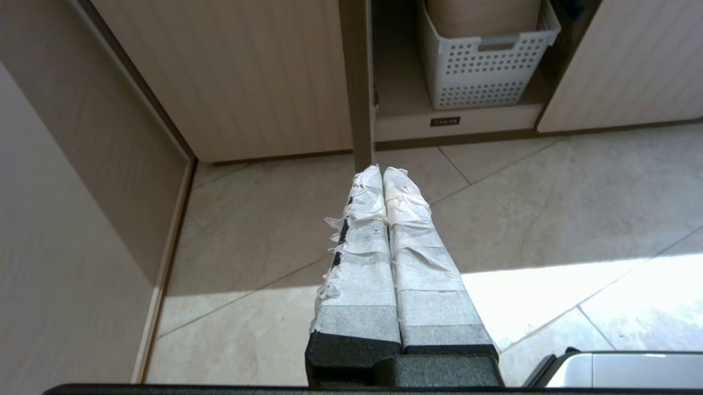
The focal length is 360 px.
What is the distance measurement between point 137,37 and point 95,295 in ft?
1.47

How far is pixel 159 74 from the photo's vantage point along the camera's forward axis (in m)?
0.69

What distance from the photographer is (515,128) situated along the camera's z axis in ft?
2.92

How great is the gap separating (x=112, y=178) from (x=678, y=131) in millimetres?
1316

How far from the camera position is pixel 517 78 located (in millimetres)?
821

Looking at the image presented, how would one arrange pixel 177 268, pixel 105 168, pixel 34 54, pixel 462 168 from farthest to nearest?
pixel 462 168 → pixel 177 268 → pixel 105 168 → pixel 34 54

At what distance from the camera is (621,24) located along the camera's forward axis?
0.64 m

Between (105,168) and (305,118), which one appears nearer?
(105,168)

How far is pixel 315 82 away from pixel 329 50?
0.08 meters

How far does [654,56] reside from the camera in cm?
70.5

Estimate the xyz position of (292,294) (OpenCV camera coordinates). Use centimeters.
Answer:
(-12.1, 19.4, 74.7)

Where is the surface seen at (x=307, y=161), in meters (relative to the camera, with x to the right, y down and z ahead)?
(-0.111, -0.110, 0.941)

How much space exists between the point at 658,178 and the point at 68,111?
121.8 centimetres

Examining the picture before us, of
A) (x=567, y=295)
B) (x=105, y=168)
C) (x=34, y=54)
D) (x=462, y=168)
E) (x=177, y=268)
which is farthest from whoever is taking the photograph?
(x=462, y=168)

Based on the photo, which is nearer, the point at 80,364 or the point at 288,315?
the point at 80,364

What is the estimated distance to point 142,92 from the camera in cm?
73.3

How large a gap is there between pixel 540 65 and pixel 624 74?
182 millimetres

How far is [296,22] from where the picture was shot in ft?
2.01

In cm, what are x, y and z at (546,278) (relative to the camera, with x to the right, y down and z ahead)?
(41.0, 16.0, 73.0)

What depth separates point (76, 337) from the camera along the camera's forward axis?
0.54 meters

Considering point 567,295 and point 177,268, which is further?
point 177,268

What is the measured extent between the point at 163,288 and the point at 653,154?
1.21 metres

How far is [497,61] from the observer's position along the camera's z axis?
77.7 cm
